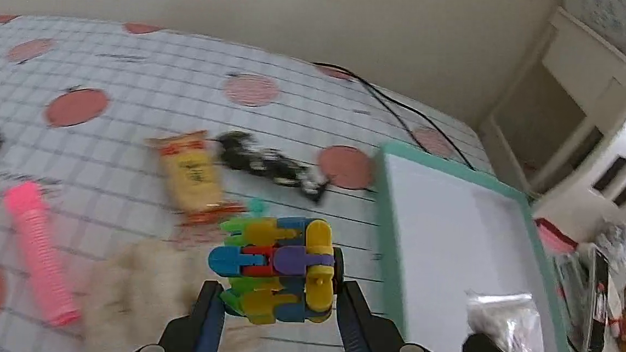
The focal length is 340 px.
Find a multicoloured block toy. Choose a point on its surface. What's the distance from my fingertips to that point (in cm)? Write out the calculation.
Where the fingertips would meet: at (276, 293), depth ~ 13.1 cm
Multicoloured block toy: at (283, 266), depth ~ 10.2 cm
Forward = object depth - fingertip depth = 10.2 - 13.1 = -2.9 cm
Right of the fingertips ~ 0.2 cm
Down from the fingertips ~ -1.6 cm
Straight-line distance = sqrt(forward**2 + right**2 + down**2) = sqrt((-2.9)**2 + 0.2**2 + (-1.6)**2) = 3.3 cm
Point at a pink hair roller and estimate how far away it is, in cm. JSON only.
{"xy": [24, 202], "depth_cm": 19.2}
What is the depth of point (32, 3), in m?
0.437
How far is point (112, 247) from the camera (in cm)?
22.5
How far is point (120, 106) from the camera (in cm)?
31.4
